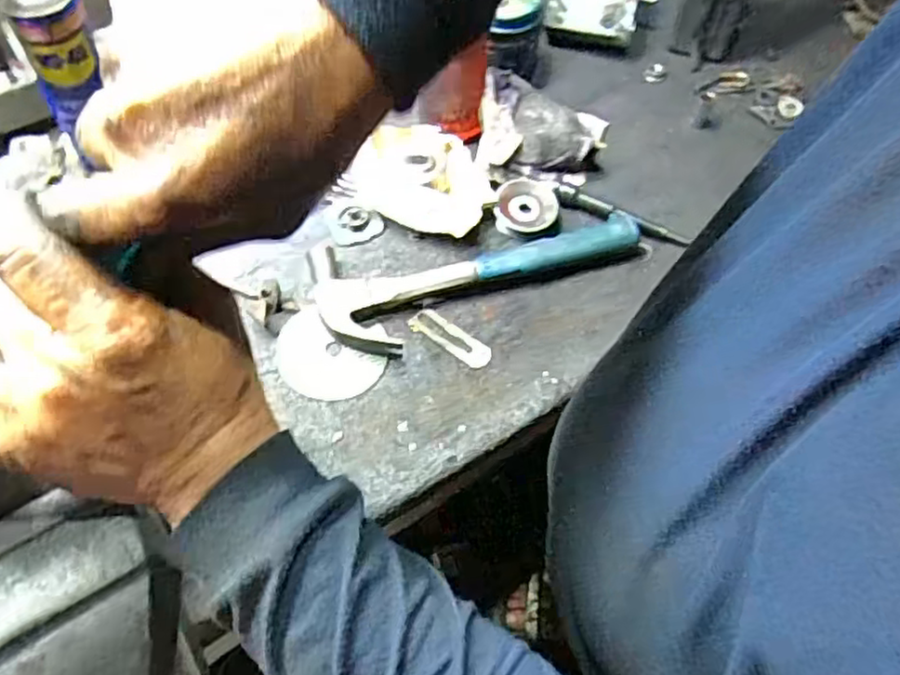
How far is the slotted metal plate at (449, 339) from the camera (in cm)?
68.7
